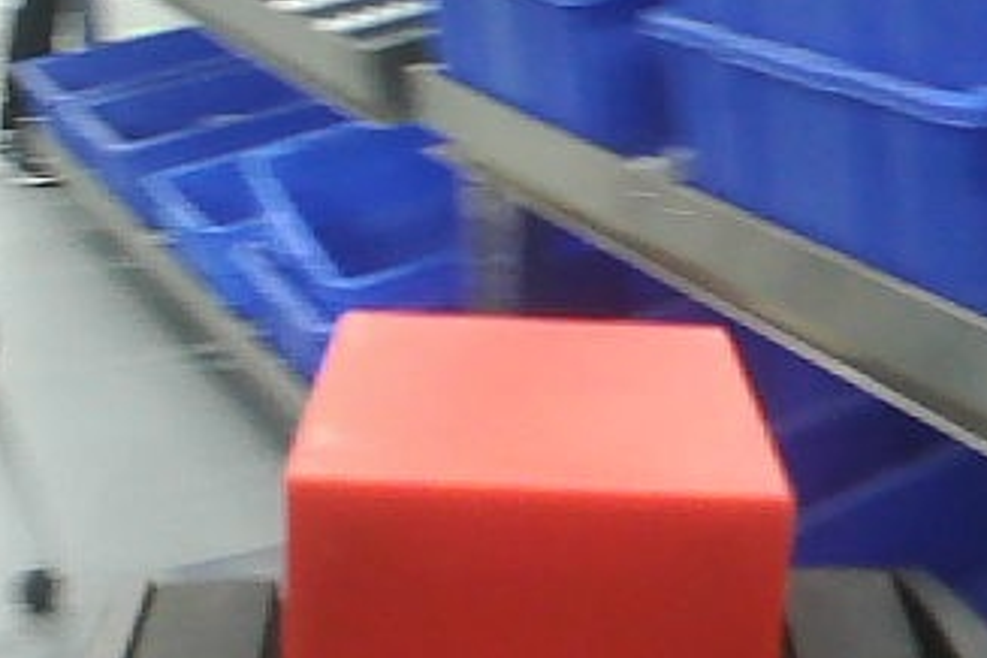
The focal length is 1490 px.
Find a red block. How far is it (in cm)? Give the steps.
Pixel: (541, 511)
Endpoints: (286, 601), (781, 620)
Size in the image = √((781 − 286)² + (620 − 601)²) = 495 px
Actual size ≈ 3.3 cm
Depth = focal length × actual size ÷ size in the image = 1490 × 3.3 ÷ 495 = 9.9 cm
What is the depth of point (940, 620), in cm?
10.6
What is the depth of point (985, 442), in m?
0.951
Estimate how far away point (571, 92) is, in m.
1.181
